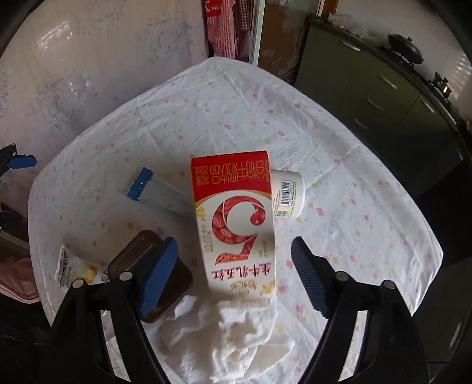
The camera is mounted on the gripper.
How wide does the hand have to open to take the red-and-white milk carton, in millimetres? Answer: ~50 millimeters
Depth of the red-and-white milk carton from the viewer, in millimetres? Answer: ~117 millimeters
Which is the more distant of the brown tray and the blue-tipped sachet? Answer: the blue-tipped sachet
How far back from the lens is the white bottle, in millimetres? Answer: ~151 millimeters
